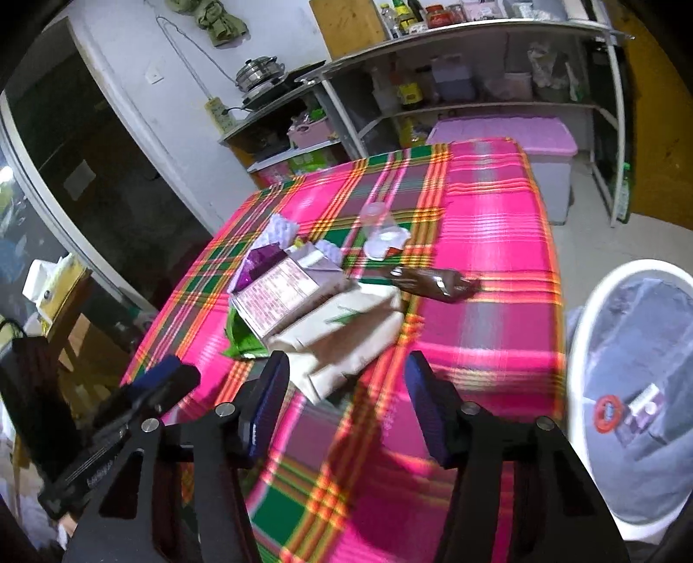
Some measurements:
[INFO] pixel <194, 292> → the pink carton at <277, 299> length: 0.322 metres.
[INFO] depth to the pink carton at <277, 299>: 0.165 metres.
[INFO] sensor-to-pixel <198, 359> distance: 0.282 metres.
[INFO] true distance pixel <489, 394> to pixel <480, 286>: 0.083 metres.
[INFO] pixel <194, 292>/pixel <489, 394> farther from lens: Pixel <194, 292>.
[INFO] greater camera distance (pixel <135, 222>, pixel <480, 286>): Pixel <135, 222>.
[INFO] pixel <359, 93> depth estimate: 0.926 metres.
[INFO] pixel <206, 225> range from camera: 1.333 metres.
